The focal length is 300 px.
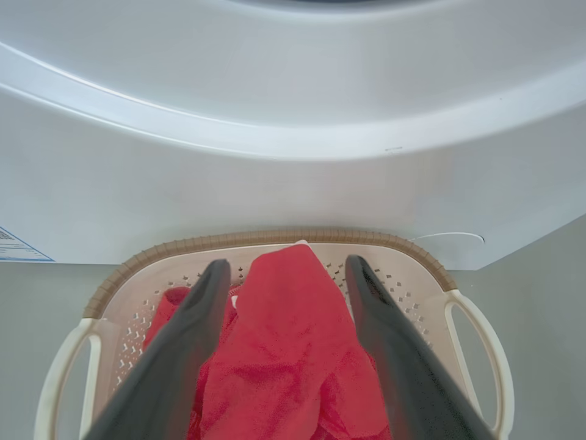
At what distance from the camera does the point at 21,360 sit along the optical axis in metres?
0.29

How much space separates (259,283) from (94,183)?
123 mm

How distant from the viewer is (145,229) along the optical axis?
25.2 centimetres

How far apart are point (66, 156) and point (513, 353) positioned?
484 millimetres

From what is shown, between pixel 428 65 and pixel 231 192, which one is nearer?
pixel 428 65

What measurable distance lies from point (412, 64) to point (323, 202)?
11.0 cm

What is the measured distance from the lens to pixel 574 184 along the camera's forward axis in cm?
21.6

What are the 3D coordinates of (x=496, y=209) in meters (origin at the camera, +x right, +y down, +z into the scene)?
(0.171, -0.008, 0.249)

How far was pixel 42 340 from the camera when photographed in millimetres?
305

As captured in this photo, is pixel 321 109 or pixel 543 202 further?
pixel 543 202

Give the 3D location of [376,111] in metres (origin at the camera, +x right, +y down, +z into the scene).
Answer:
(0.048, -0.062, 0.169)

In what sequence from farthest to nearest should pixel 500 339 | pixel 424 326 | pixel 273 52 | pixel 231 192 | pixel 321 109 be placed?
pixel 500 339
pixel 424 326
pixel 231 192
pixel 321 109
pixel 273 52

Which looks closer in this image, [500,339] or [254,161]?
[254,161]

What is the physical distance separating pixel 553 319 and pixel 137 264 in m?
0.50

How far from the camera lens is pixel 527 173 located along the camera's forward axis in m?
0.20

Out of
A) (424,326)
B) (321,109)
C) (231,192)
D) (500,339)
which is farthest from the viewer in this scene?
(500,339)

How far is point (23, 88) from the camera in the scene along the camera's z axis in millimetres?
130

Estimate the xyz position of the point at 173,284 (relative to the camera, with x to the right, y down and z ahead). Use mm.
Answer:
(-104, 56, 262)

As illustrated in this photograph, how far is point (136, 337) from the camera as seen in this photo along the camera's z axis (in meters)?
0.25

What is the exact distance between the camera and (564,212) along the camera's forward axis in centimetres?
25.7

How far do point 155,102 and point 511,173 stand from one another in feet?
0.75

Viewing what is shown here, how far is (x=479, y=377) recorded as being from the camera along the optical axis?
33.5 cm

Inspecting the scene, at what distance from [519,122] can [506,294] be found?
1.063 feet
